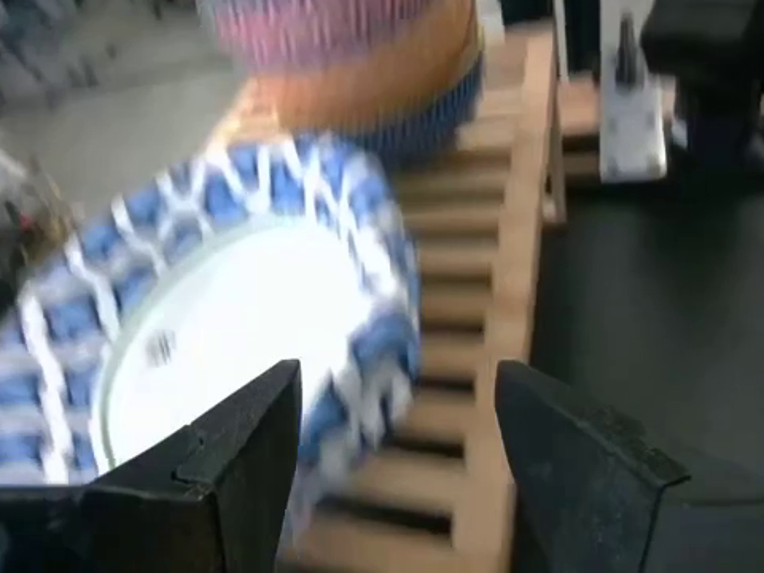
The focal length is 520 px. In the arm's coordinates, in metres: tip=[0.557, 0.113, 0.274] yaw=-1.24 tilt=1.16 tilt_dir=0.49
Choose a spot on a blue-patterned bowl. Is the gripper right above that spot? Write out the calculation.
Blue-patterned bowl: pixel (137, 335)
Going straight down, the gripper lands at: (482, 531)
Offset right in the image ≈ -0.145 m
Offset up in the image ≈ 0.099 m
Image right, in the arm's axes = (cos(yaw), sin(yaw)) = (cos(-1.24), sin(-1.24)) = (0.325, -0.946)
Image up, in the arm's axes = (-sin(yaw), cos(yaw)) = (0.946, 0.325)
Move = offset right · image right + offset up · image up = -0.145 · (0.325, -0.946) + 0.099 · (0.946, 0.325) = (0.047, 0.169) m
New position = tip + move = (0.557, 0.113) + (0.047, 0.169) = (0.604, 0.282) m
Length of the move = √(0.047² + 0.169²) = 0.175 m
Lined up (within 0.02 m)? 0.175 ≥ 0.02, so no
